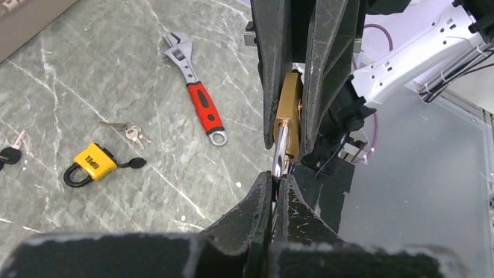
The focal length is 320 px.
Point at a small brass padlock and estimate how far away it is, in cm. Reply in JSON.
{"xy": [95, 160], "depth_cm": 45.9}
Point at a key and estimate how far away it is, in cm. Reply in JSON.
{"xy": [11, 154], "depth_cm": 44.1}
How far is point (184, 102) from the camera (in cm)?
58.7
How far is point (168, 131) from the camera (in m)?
0.550
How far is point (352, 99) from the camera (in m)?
0.550
